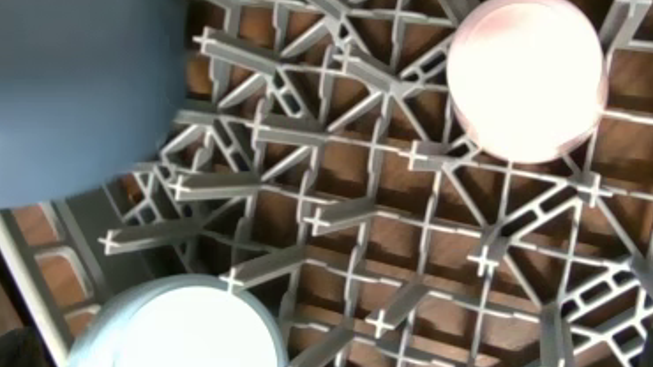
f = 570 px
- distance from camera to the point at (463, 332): 0.329 metres.
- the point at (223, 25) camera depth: 0.376 metres.
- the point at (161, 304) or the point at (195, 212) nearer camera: The point at (161, 304).
